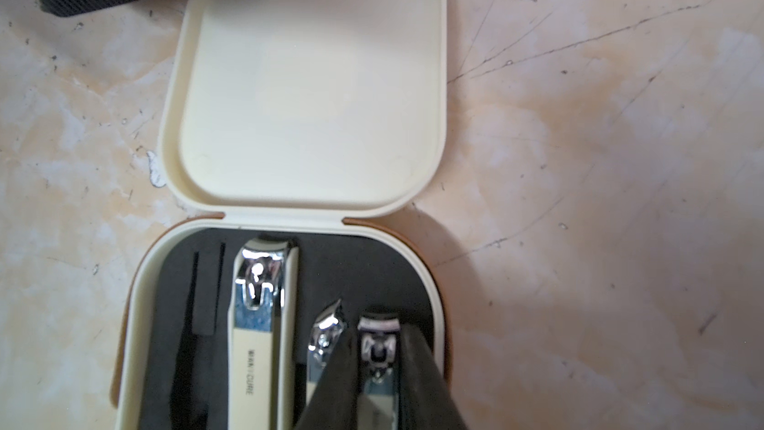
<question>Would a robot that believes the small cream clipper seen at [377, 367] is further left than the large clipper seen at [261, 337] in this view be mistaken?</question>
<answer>Yes</answer>
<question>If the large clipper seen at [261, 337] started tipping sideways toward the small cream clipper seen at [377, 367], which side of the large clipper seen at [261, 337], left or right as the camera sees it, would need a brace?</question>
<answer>Right</answer>
